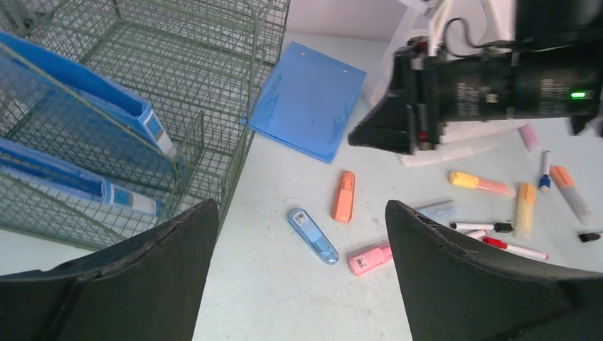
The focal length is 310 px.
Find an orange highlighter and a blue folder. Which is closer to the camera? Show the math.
Orange highlighter: pixel (344, 199), depth ≈ 43.9 cm
Blue folder: pixel (313, 85), depth ≈ 55.6 cm
Depths: 43.9 < 55.6
Closer: orange highlighter
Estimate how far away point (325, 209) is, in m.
0.440
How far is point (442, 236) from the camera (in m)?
0.096
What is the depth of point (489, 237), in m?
0.473
